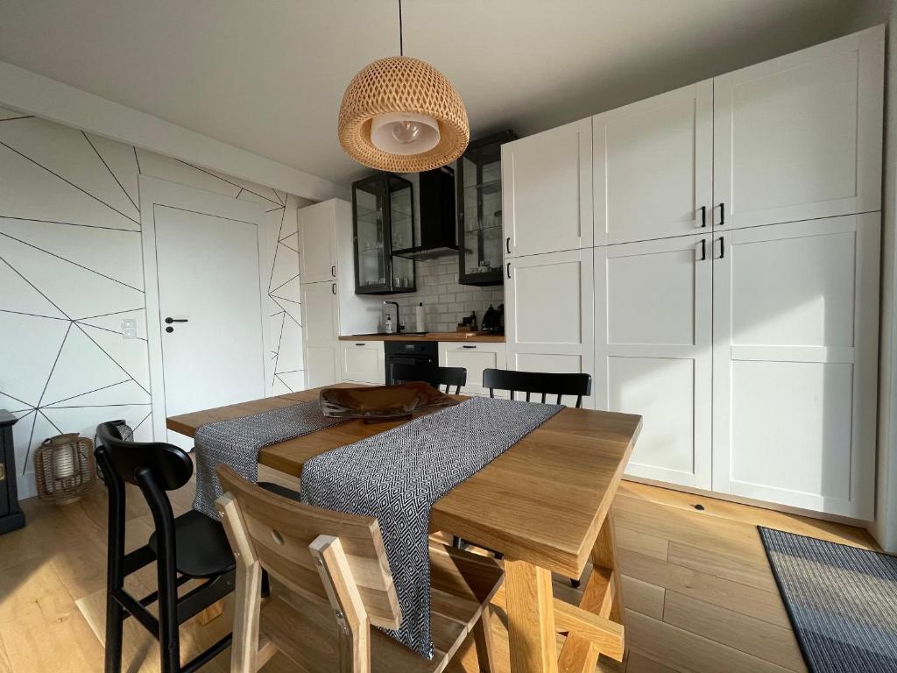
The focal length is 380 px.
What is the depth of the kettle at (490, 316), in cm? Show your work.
Edges: (492, 305), (492, 333)
True size ≈ 22.8 cm
Apparent size = 333 − 305 = 28 px
Depth = focal length × true size ÷ apparent size = 380 × 22.8 ÷ 28 = 309.4 cm
